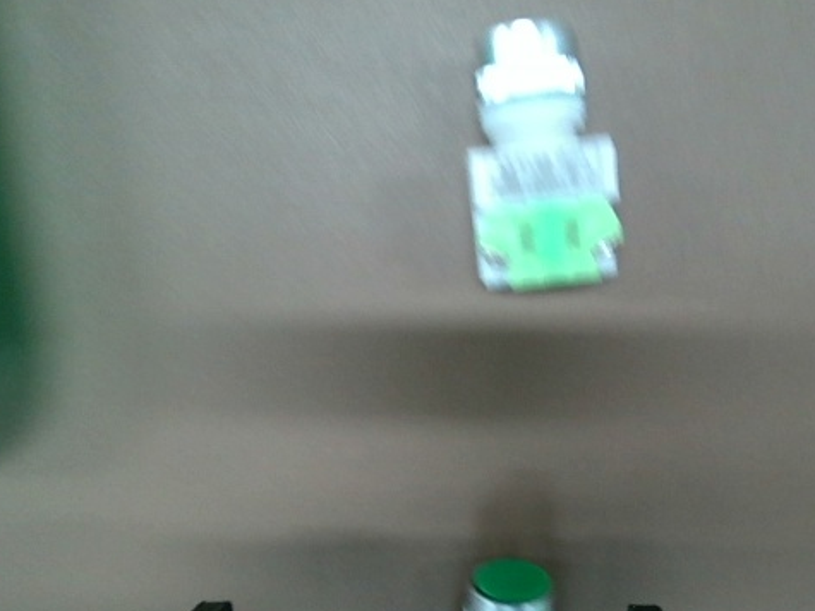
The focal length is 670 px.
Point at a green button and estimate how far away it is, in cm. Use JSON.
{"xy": [508, 579], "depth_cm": 21.1}
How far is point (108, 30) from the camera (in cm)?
18.0
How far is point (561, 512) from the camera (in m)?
0.220
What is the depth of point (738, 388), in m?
0.212
